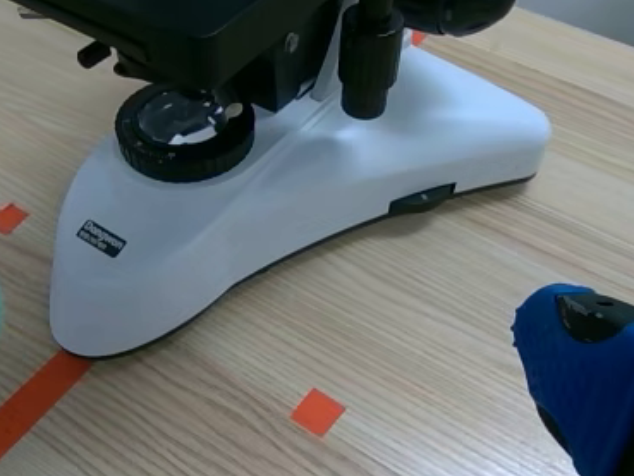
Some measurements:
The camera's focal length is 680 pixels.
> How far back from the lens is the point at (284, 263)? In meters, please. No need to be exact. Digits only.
0.37
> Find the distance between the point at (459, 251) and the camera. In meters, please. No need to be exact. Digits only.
0.38
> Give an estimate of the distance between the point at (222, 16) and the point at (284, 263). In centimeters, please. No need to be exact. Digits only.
19
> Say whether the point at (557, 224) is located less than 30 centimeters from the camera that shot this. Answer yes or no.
No.
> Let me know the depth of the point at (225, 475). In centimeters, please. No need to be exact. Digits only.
29
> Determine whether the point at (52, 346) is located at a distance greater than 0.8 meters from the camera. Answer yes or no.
No.
